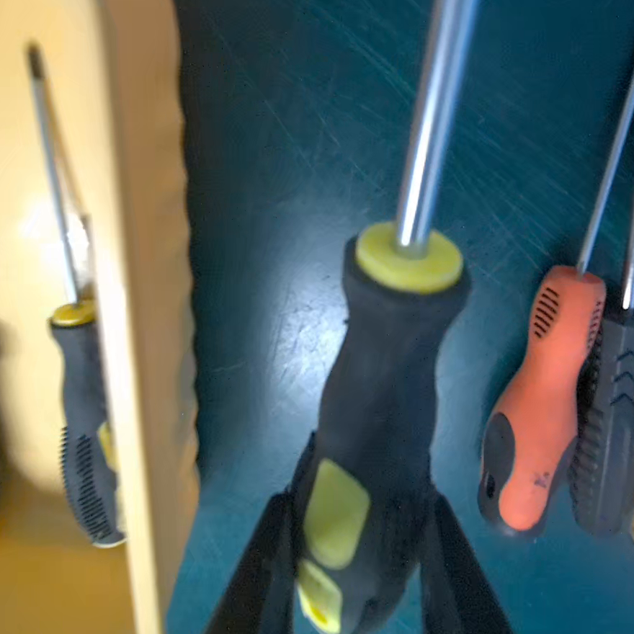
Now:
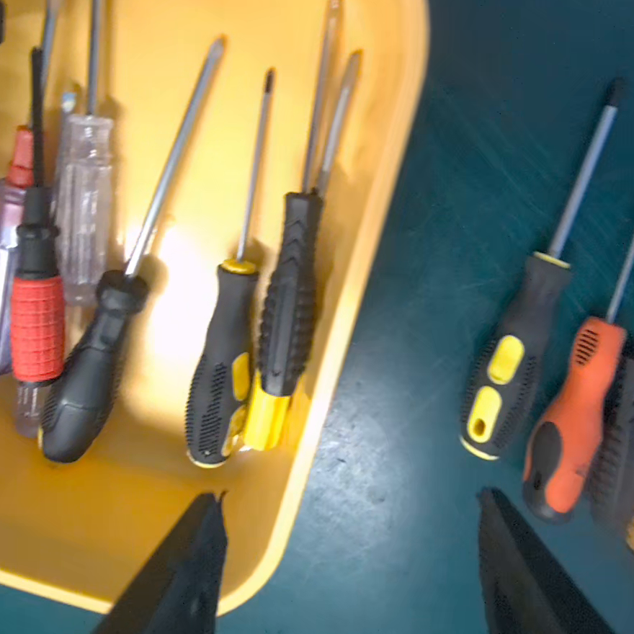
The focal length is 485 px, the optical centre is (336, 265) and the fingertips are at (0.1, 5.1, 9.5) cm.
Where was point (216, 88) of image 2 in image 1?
out of view
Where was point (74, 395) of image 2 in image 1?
out of view
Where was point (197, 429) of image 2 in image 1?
[80, 513]
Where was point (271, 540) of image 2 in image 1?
out of view
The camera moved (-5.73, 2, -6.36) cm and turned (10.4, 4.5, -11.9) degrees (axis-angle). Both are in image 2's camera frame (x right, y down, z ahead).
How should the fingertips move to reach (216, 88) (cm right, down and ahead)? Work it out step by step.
Match in image 1: out of view, so can't triangulate
Depth ≈ 20.9 cm
Right of the camera ≈ -5.2 cm
Down from the camera ≈ -7.1 cm
Offset = (right, down, depth) - fingertips = (-5.2, -7.1, 20.9) - (0.1, 5.1, 9.5) = (-5.3, -12.2, 11.4) cm
Between the fingers? no
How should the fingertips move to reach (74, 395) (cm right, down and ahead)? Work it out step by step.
Match in image 1: out of view, so can't triangulate
Depth ≈ 20.8 cm
Right of the camera ≈ -11.3 cm
Down from the camera ≈ 5.2 cm
Offset = (right, down, depth) - fingertips = (-11.3, 5.2, 20.8) - (0.1, 5.1, 9.5) = (-11.4, 0.1, 11.3) cm
Between the fingers? no
